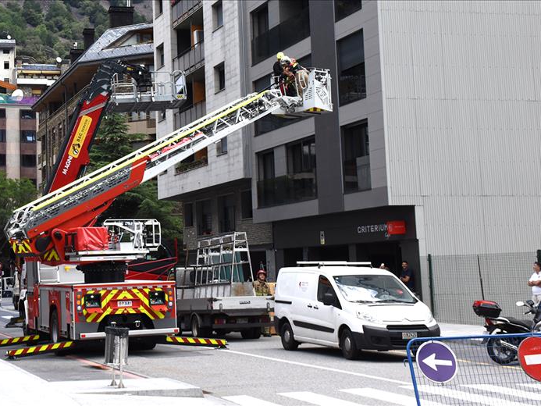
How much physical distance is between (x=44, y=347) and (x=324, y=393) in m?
7.84

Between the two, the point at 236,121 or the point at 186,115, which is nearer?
the point at 236,121

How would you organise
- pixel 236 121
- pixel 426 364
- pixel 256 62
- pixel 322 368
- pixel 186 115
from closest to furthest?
pixel 426 364 < pixel 322 368 < pixel 236 121 < pixel 256 62 < pixel 186 115

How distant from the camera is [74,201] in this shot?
20.1 meters

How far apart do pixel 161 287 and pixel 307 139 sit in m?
16.6

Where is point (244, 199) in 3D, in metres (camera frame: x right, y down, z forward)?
(-1.22, -0.17, 41.86)

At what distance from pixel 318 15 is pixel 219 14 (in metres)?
10.4

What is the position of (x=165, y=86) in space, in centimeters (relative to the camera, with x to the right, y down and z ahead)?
(-294, -328, 2483)

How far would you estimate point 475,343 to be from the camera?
8.93m

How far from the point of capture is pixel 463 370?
26.8 ft

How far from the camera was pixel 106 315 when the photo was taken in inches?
733

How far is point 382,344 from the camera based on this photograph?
16673mm

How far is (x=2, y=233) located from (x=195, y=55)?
127 ft

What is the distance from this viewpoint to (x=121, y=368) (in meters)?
12.8

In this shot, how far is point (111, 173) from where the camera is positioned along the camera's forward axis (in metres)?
20.5

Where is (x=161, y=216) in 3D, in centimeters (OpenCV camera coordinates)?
(-642, 80, 5182)

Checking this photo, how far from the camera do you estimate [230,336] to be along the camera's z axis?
81.1 ft

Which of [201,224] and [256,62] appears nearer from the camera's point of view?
[256,62]

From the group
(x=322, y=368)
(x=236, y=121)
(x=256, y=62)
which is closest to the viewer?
(x=322, y=368)

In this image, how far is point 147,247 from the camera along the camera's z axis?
20.6 meters

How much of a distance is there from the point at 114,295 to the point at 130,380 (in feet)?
17.4

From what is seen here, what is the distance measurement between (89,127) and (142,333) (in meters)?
6.37

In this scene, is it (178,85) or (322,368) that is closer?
(322,368)
